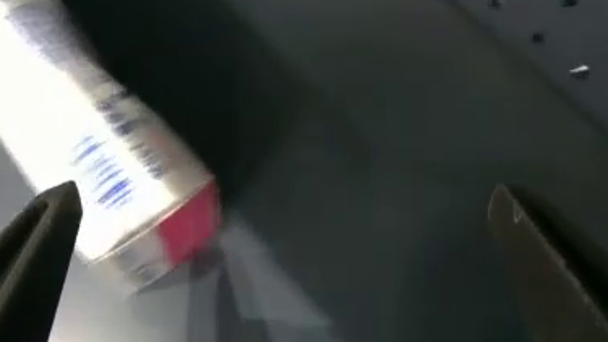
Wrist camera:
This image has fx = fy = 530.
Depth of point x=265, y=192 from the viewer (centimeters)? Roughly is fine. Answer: 23 centimeters.
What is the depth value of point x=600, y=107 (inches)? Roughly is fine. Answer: 10 inches.
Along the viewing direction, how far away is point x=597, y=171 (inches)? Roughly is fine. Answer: 10 inches.
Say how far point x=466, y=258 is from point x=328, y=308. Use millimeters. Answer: 66 millimeters.
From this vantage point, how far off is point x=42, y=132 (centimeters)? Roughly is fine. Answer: 16 centimeters.
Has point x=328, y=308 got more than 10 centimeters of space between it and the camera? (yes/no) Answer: Yes.
